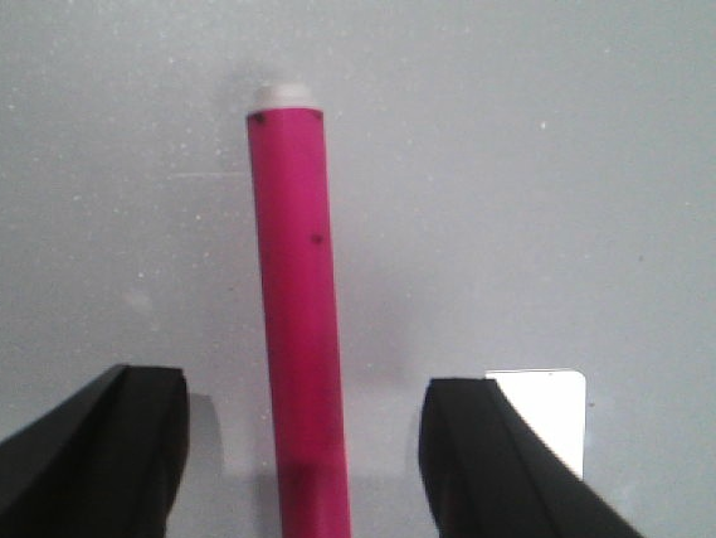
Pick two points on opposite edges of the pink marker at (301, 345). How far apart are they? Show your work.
Real size ≈ 1.5 cm
Edge pixels: (267, 348), (337, 342)
Apparent size = √((337 − 267)² + (348 − 342)²) = 70 px
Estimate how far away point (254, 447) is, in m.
0.142
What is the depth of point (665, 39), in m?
0.139
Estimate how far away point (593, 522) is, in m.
0.074
